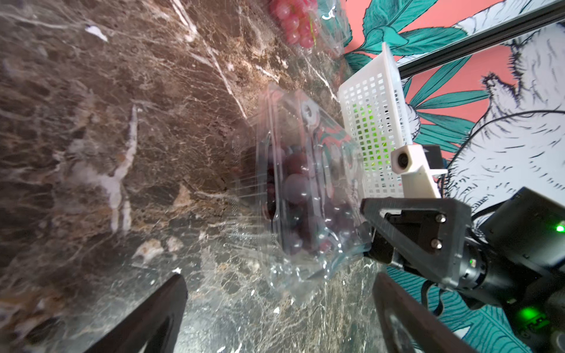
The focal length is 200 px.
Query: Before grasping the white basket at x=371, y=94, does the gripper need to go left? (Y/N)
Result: N
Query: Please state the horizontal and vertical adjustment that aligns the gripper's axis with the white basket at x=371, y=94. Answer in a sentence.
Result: Aligning the claw with the white basket at x=371, y=94 in the gripper's own frame takes 17.5 centimeters right and 4.0 centimeters up.
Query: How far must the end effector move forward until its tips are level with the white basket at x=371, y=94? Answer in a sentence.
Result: Only counting the approach direction, the white basket at x=371, y=94 is forward of the fingertip plane by 32.4 centimeters.
